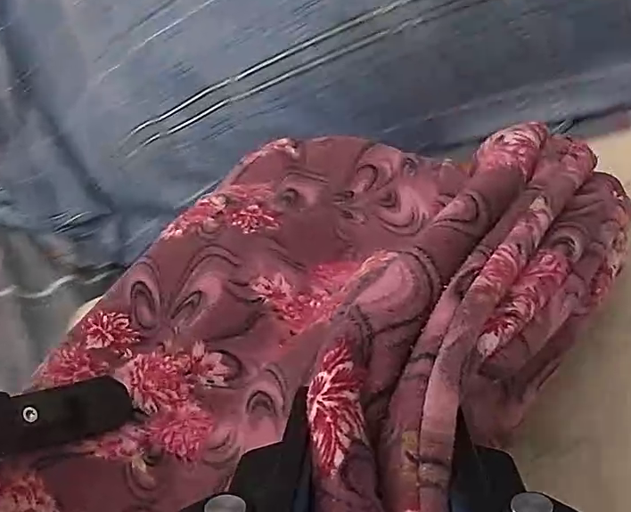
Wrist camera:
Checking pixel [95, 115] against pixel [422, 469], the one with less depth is pixel [422, 469].
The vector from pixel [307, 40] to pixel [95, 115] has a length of 25.3 centimeters.
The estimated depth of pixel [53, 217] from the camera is 58.2 centimeters.
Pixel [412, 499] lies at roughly 9.0 centimeters from the camera.
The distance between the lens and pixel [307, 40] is 36.2 centimeters.
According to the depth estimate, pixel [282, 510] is 8.0 centimeters from the camera.
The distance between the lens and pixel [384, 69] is 34.8 centimeters.
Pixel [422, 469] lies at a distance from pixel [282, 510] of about 2.8 centimeters.
